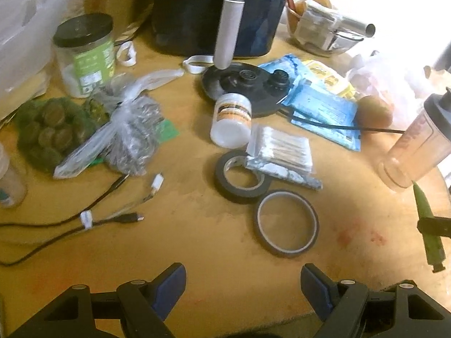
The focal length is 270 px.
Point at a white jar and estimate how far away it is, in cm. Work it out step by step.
Pixel: (232, 110)
Edges: (213, 117), (251, 124)
Size in the image = √((251 - 213)² + (124 - 117)²) = 39 px
Real size ≈ 4.7 cm
Depth = focal length × real size / size in the image = 270 × 4.7 / 39 = 32.5 cm
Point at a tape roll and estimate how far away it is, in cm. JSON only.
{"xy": [275, 249], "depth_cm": 28.4}
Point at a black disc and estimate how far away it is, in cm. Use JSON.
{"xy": [265, 89], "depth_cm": 40.3}
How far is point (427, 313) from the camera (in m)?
0.07
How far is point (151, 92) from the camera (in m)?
0.37
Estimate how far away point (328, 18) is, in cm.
42.1
